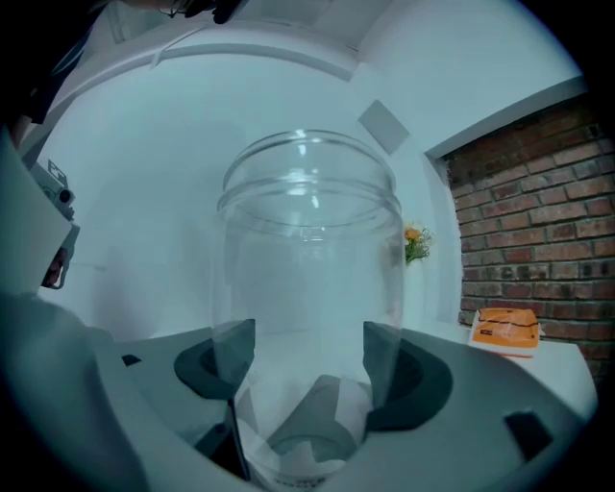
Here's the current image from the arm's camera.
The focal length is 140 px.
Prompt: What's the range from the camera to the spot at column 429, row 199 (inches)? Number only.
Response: 16.1

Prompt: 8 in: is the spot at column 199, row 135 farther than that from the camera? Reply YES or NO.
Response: YES

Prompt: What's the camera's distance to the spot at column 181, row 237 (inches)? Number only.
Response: 11.3

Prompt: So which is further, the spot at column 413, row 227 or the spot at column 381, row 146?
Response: spot at column 381, row 146

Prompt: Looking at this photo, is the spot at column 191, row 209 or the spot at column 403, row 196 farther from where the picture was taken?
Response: spot at column 403, row 196

